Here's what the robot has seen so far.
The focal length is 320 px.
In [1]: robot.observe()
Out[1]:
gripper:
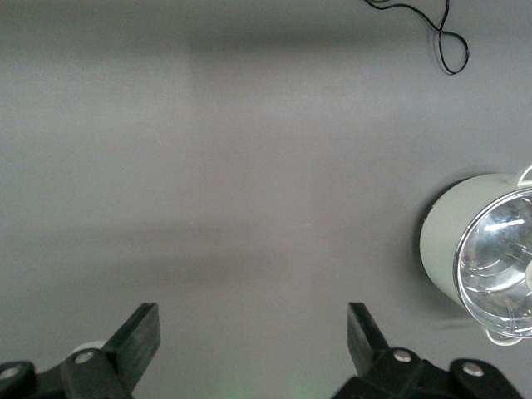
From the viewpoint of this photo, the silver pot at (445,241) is 534 mm away.
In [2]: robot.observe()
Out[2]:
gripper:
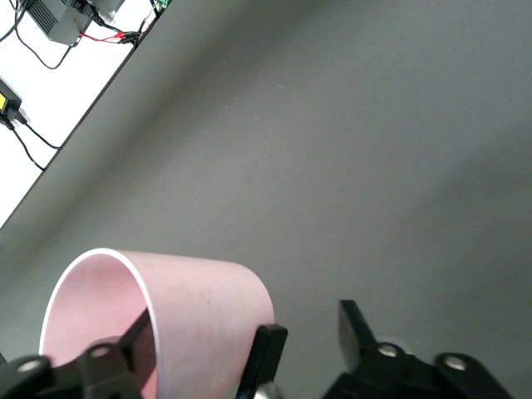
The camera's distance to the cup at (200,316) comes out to 120 mm.
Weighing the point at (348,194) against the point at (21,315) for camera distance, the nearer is the point at (348,194).
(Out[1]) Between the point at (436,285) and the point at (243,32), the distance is 575 mm.
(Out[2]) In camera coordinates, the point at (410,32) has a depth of 457 mm.
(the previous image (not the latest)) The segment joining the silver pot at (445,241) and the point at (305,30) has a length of 426 mm.
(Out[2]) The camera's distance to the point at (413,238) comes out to 509 mm.
